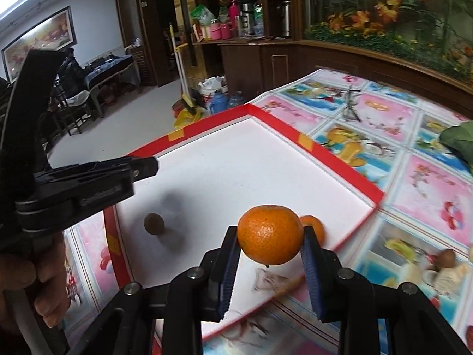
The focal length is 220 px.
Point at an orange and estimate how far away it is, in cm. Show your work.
Position in the image: (270, 231)
Edges: (237, 235), (303, 235)
Span in the image = 303 - 237 = 66 px
Real span ~ 3.2 cm
Distance = focal length * real span / span in the image = 220 * 3.2 / 66 = 10.7 cm
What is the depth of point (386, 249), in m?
0.182
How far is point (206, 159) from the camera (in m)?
0.281
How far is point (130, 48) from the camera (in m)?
2.914
